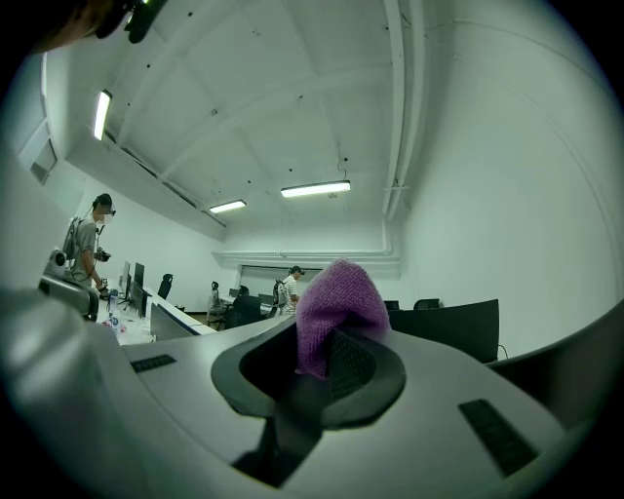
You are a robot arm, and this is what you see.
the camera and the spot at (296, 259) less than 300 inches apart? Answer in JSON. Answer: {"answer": true}
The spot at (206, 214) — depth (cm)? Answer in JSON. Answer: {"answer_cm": 445.1}
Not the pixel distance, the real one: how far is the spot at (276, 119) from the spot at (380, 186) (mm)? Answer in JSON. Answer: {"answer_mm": 2329}
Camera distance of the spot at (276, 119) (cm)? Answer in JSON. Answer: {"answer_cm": 178.2}
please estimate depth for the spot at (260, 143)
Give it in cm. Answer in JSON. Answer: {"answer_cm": 221.3}
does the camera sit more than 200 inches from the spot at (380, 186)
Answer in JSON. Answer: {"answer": false}
